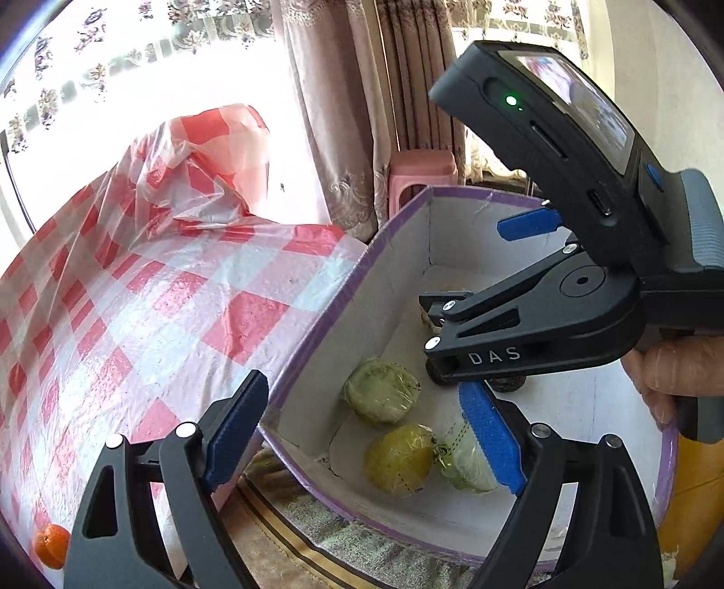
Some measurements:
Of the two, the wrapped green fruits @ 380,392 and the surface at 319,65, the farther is the surface at 319,65.
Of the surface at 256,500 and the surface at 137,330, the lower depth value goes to the surface at 256,500.
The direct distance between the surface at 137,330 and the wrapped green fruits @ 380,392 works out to 24.3 centimetres.
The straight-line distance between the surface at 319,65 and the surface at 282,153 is 37.3 centimetres.
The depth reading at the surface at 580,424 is 18.6 centimetres.
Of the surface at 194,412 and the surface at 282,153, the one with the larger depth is the surface at 282,153.
